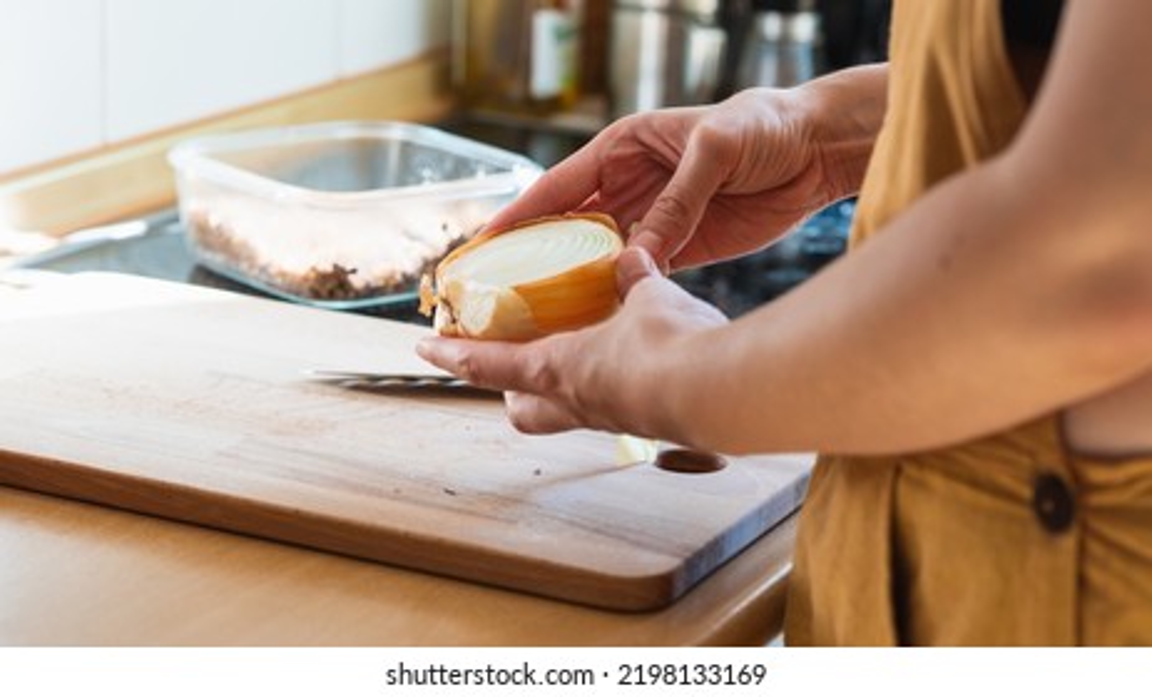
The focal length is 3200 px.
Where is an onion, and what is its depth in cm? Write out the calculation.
Position in the image: (528, 280)
Opposite edges: (421, 307), (618, 255)
Size in the image = sqrt((618 - 421)**2 + (307 - 255)**2) = 204 px
Real size ~ 9.0 cm
Distance from the camera = focal length * real size / size in the image = 3200 * 9.0 / 204 = 141.2 cm
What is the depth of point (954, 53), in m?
1.199
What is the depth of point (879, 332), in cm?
116.1
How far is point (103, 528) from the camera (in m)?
1.392
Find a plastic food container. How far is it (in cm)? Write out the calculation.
Position in the image: (339, 205)
Opposite edges: (180, 215), (538, 175)
Size in the image = sqrt((538 - 180)**2 + (215 - 175)**2) = 360 px
Real size ~ 20.1 cm
Distance from the camera = focal length * real size / size in the image = 3200 * 20.1 / 360 = 178.7 cm
